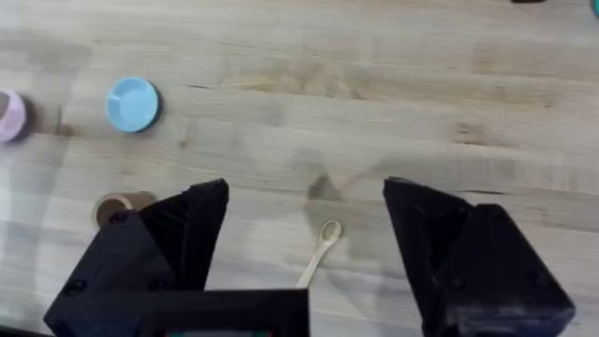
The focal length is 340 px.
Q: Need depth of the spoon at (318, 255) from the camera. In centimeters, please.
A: Maybe 44.8 cm.
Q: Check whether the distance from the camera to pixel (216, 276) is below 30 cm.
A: No.
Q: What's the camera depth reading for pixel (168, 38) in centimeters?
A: Estimated at 49.6 cm.
